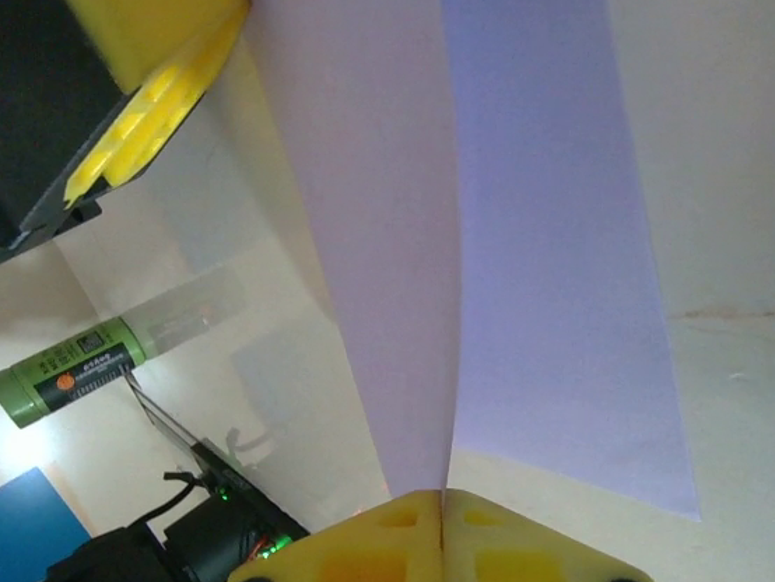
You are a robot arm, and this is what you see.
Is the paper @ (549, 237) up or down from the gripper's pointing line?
up

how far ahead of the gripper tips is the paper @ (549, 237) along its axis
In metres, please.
0.030

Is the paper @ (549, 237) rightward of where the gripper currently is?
yes

